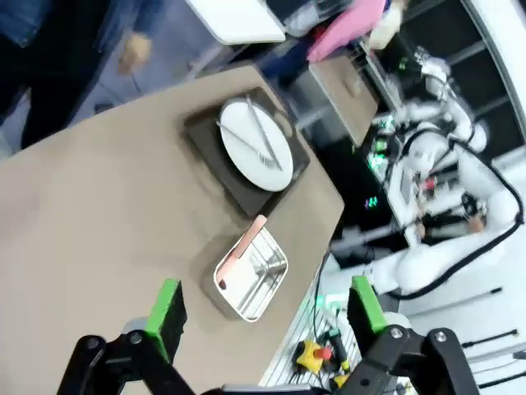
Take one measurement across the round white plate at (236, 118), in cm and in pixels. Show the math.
Actual size ≈ 26.6 cm
Opposite edges: (233, 99), (278, 190)
Apparent size = √((278 − 233)² + (190 − 99)²) = 102 px
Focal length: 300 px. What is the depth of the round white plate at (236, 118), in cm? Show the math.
Depth = focal length × actual size / apparent size = 300 × 26.6 / 102 = 78.2 cm
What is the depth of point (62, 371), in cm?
29.4
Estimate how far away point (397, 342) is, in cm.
10.1
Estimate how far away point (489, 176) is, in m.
0.724
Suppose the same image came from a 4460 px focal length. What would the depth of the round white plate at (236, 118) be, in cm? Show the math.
Depth = focal length × actual size / apparent size = 4460 × 26.6 / 102 = 1163.1 cm
